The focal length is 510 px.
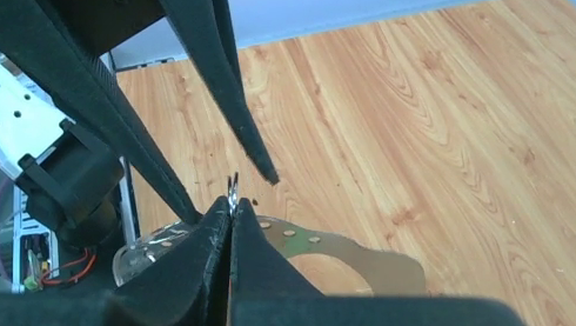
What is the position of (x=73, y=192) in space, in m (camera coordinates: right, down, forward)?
(-0.183, 0.025, 0.419)

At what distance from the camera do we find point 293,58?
0.72 m

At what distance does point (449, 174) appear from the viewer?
0.61 metres

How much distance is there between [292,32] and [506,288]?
1.624 ft

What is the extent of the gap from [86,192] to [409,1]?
0.63 meters

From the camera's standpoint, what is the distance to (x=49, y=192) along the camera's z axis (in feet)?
1.33

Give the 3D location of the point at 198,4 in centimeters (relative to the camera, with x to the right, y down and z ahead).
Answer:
(-2.3, -4.1, 12.7)

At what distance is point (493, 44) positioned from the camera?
2.449 feet

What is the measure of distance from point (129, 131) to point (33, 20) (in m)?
0.04

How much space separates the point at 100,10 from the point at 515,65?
2.286ft

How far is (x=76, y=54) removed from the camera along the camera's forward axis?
124mm

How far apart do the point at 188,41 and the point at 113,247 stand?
1.439 ft

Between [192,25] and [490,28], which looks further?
[490,28]

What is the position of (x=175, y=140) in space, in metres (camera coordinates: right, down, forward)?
(-0.140, -0.028, 0.620)

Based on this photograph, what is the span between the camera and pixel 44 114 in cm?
41.7

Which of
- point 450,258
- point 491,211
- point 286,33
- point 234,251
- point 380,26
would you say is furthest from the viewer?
point 286,33

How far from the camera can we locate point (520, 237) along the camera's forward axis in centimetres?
56.1

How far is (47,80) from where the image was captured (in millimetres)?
122

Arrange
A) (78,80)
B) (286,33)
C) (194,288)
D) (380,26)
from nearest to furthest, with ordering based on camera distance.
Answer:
(194,288), (78,80), (380,26), (286,33)

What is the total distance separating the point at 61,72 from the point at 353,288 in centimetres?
43.9

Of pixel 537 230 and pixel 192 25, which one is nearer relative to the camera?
pixel 192 25

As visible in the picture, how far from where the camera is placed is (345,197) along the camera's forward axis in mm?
581

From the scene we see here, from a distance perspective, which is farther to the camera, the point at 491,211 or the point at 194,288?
the point at 491,211
